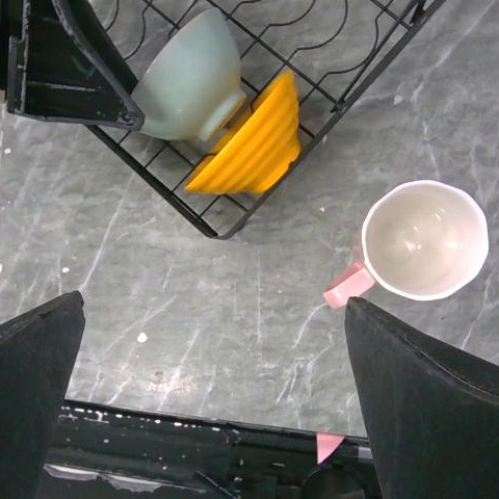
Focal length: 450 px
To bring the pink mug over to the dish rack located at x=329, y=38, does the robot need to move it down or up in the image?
up
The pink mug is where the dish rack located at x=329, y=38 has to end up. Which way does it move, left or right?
right
